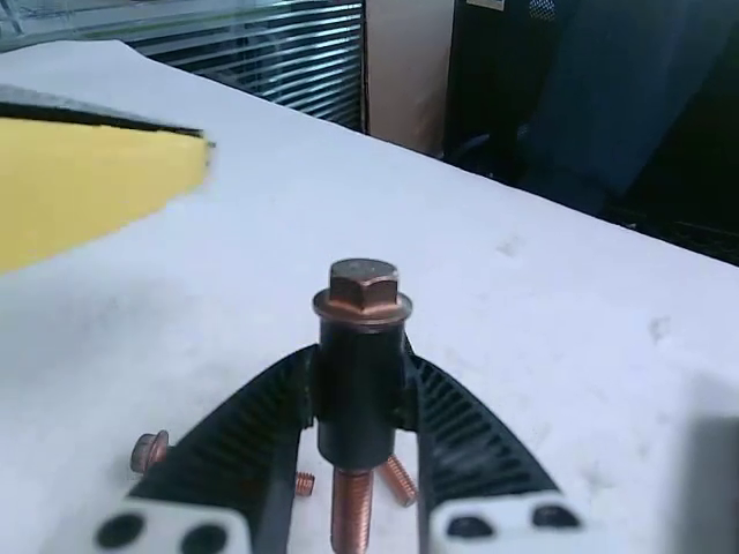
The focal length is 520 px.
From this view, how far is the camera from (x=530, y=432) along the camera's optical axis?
9.89 inches

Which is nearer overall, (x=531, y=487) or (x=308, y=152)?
(x=531, y=487)

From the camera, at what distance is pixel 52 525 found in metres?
0.197

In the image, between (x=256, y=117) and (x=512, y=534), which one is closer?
(x=512, y=534)

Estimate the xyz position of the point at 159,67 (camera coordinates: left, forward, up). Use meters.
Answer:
(0.242, 0.622, 0.237)

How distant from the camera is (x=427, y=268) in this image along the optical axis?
0.350 m

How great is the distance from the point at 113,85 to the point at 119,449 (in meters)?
0.461

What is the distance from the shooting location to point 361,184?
436mm

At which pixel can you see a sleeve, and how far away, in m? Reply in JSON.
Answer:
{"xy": [359, 409], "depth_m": 0.120}

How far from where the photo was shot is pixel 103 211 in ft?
0.350

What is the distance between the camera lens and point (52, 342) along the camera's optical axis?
272mm

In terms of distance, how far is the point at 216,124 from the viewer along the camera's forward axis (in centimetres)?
50.7

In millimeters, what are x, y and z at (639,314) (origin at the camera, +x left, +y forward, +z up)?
(-171, 328, -29)

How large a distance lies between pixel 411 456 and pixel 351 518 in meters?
0.101

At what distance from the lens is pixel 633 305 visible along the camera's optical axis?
1.100 ft

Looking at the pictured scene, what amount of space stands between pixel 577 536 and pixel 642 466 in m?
0.199

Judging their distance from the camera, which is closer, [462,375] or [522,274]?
[462,375]
